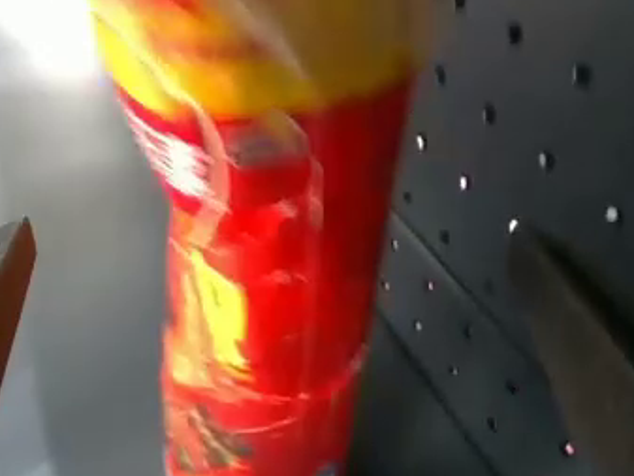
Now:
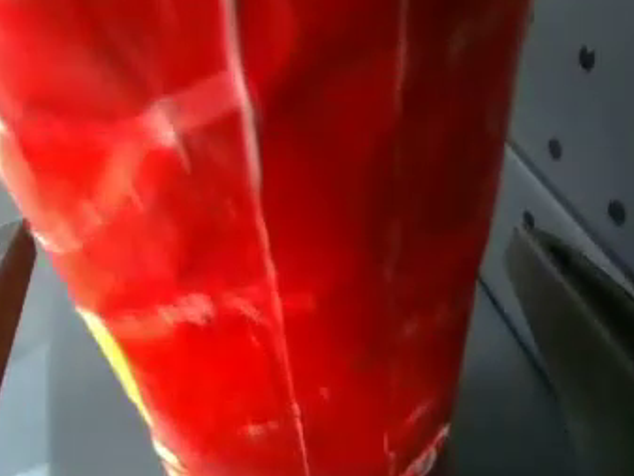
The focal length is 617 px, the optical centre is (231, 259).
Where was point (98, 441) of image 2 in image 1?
[89, 434]
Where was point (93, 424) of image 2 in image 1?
[81, 422]
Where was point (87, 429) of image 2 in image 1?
[77, 427]
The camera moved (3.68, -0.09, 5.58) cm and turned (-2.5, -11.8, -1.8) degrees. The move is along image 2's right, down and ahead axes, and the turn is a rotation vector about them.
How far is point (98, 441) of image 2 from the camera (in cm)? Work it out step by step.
Match in image 1: (89, 434)
Lens distortion: small
Corrected for the turn = (89, 434) rotated by (2.5, 11.8, 1.8) degrees = (215, 399)
Parallax in x = 215 − 98 = 117 px
Pixels from centre = 215 − 231 = -16 px
Depth = (focal length × move right − pixels from centre × move ahead) ÷ parallax = (617 × 3.68 − (-16) × 5.58) ÷ 117 = (2270.56 − (-89.28)) ÷ 117 = 2359.84 ÷ 117 = 20.2 cm
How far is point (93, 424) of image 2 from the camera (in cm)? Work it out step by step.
Match in image 1: (81, 422)
Lens distortion: small
Corrected for the turn = (81, 422) rotated by (2.5, 11.8, 1.8) degrees = (207, 387)
Parallax in x = 207 − 93 = 114 px
Pixels from centre = 207 − 231 = -24 px
Depth = (focal length × move right − pixels from centre × move ahead) ÷ parallax = (617 × 3.68 − (-24) × 5.58) ÷ 114 = (2270.56 − (-133.92)) ÷ 114 = 2404.48 ÷ 114 = 21.1 cm
